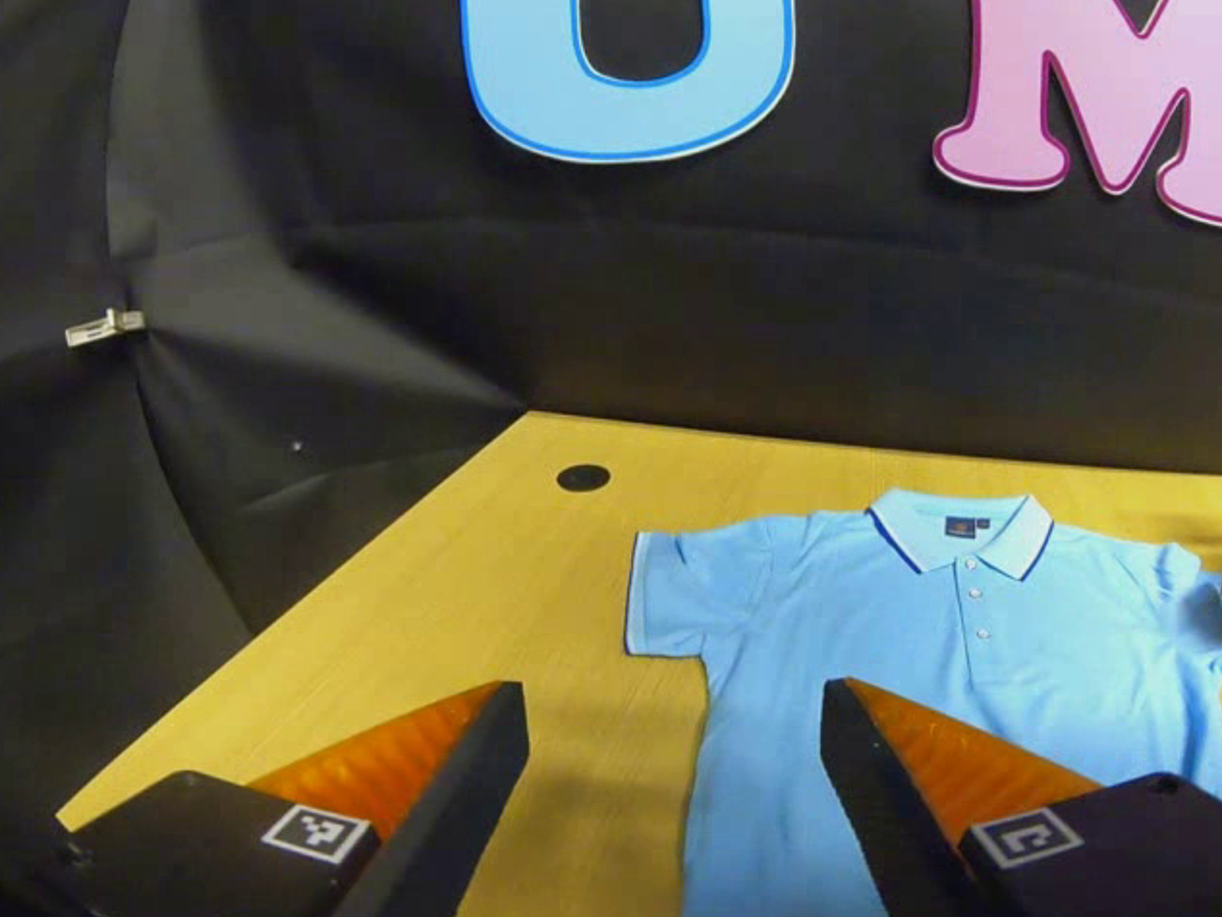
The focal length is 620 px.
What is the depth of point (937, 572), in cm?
42.4
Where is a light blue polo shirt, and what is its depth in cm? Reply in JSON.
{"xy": [1064, 636], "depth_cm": 34.9}
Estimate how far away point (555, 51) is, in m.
0.42
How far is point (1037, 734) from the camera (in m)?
0.28
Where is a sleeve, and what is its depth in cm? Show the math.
Location: (695, 572)
Opposite edges: (630, 588), (763, 588)
Apparent size = 763 - 630 = 133 px
Real size: about 9.7 cm
Distance from the camera = focal length * real size / apparent size = 620 * 9.7 / 133 = 45.2 cm
